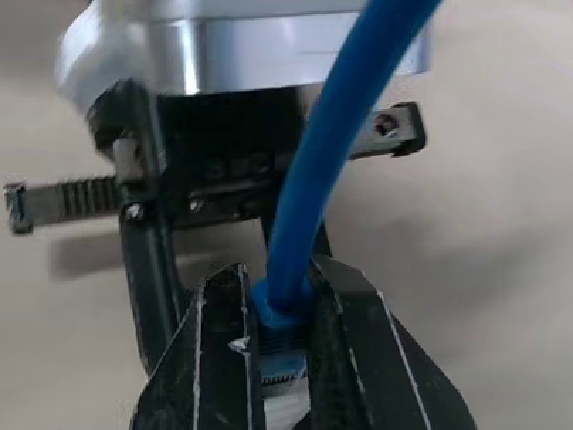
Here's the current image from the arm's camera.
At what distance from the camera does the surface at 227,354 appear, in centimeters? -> 6.9
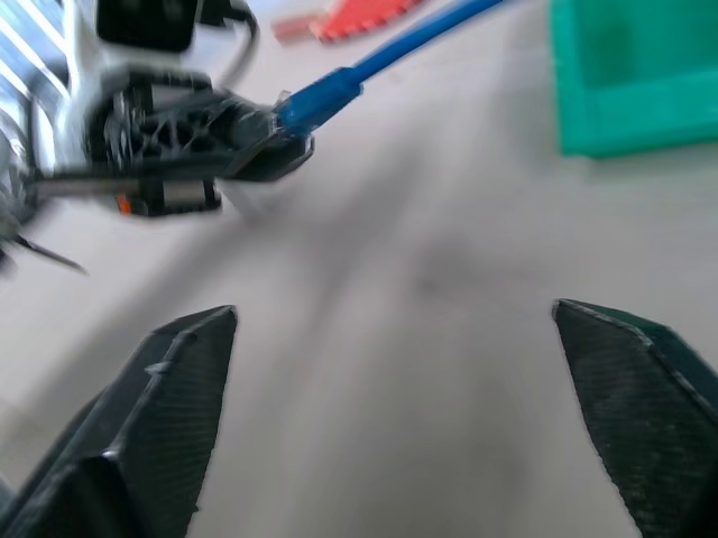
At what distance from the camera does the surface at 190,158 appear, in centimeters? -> 15.0
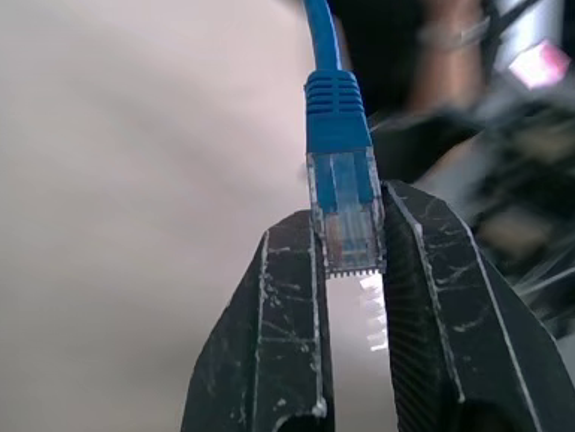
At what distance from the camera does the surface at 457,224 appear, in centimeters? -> 8.1
